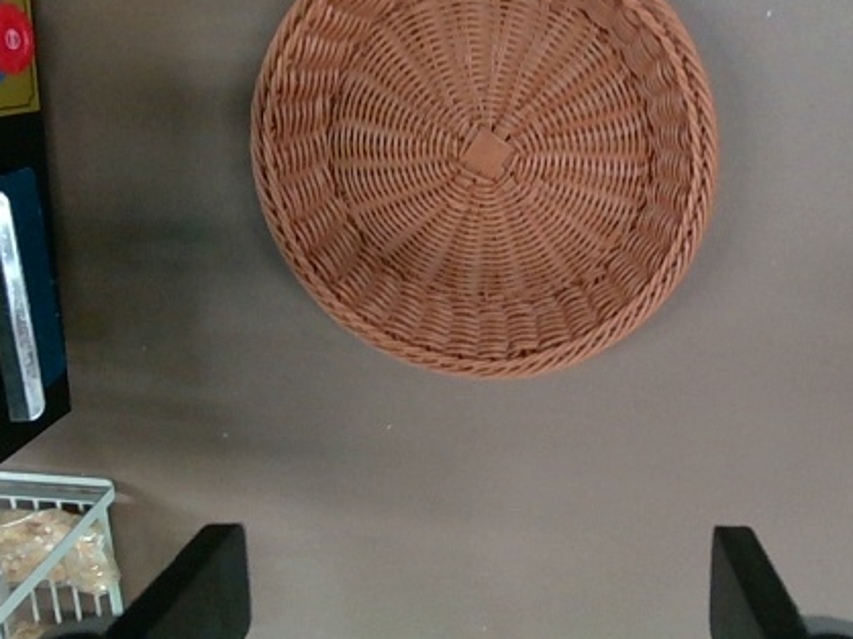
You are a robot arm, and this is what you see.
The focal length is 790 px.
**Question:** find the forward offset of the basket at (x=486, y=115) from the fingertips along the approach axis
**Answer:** 0.378 m

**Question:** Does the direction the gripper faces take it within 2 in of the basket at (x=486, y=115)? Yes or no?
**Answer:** no

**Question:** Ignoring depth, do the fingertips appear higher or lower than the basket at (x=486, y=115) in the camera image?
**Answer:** lower

